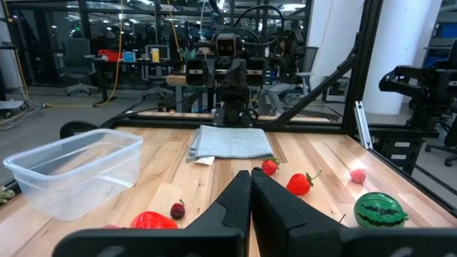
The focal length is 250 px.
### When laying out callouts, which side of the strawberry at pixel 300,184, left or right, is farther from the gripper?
right

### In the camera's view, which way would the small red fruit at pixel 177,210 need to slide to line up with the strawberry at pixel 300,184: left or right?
right

